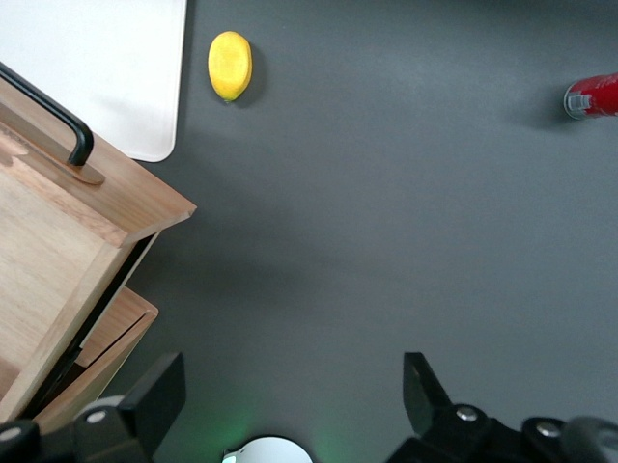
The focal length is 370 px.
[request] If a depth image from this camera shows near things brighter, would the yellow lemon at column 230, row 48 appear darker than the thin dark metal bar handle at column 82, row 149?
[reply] yes
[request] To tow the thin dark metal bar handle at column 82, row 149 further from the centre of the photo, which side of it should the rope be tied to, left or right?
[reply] left
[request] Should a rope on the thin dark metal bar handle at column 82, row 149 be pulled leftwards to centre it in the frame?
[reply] no
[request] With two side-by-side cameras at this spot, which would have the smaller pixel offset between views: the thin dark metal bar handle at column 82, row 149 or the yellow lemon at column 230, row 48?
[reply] the yellow lemon
